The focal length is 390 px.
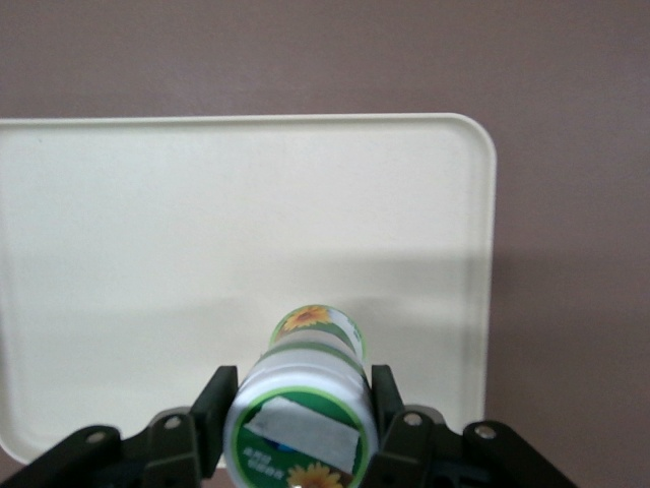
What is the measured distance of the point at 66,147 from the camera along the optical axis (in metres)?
0.28

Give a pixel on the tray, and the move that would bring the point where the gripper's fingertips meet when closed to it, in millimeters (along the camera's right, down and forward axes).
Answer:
(152, 224), offset (-121, -68, 134)

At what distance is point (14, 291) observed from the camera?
298 millimetres

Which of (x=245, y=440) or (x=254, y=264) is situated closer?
(x=245, y=440)

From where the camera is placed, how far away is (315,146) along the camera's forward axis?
0.28 metres

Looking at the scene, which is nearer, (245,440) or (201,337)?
(245,440)

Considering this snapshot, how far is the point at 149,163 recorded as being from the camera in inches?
11.15

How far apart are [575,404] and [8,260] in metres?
0.45

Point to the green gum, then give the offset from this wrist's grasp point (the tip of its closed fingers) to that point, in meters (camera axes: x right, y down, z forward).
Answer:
[305, 406], offset (0.002, -0.004, -0.035)

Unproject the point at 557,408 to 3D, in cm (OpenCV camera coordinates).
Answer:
(18.0, 13.0, 30.7)

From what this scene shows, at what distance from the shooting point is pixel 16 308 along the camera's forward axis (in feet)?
0.98

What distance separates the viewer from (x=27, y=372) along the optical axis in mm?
307

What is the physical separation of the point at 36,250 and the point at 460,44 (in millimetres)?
346

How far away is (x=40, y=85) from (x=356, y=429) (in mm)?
318

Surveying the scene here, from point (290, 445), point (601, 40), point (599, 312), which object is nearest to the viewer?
point (290, 445)

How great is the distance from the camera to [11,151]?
28.4cm

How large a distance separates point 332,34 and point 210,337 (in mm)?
239

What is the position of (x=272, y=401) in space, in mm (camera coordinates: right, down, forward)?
(-18, 48, 120)

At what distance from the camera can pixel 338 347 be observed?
5.96 inches
